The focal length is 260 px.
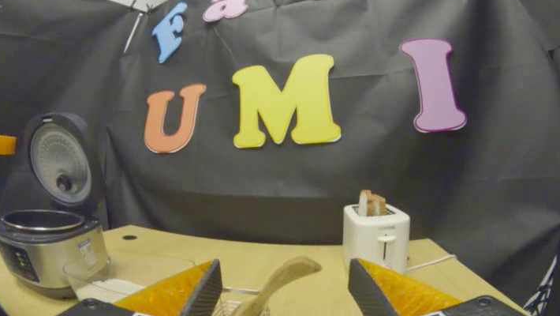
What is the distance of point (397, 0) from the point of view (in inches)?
24.16

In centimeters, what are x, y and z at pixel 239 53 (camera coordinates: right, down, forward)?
(-15.4, -43.9, 85.7)

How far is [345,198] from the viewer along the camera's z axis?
0.68 m

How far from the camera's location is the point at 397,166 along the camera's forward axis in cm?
61.9

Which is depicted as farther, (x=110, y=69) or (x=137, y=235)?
(x=110, y=69)

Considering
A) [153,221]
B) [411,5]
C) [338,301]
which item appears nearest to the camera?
[338,301]

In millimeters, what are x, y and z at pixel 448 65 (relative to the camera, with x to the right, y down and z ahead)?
(465, -286, 539)

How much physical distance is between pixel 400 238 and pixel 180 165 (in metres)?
0.78

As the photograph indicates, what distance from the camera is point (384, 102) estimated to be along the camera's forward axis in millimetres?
625

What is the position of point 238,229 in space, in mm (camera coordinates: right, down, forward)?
(-138, 269, 801)

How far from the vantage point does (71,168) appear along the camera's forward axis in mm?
402

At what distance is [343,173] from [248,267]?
0.38 m

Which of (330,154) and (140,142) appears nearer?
(330,154)

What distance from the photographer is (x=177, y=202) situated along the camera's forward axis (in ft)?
2.94

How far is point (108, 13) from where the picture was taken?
1.03 m

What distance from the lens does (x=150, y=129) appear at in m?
0.99

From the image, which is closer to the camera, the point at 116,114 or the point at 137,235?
the point at 137,235

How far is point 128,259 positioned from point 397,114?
87.6 centimetres

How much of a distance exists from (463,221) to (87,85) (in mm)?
1708

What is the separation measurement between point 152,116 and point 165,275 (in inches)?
30.54

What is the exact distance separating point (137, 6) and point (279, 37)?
4.166ft

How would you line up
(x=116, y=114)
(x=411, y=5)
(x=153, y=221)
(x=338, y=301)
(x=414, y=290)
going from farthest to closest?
(x=116, y=114)
(x=153, y=221)
(x=411, y=5)
(x=338, y=301)
(x=414, y=290)

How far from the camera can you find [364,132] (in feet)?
2.13
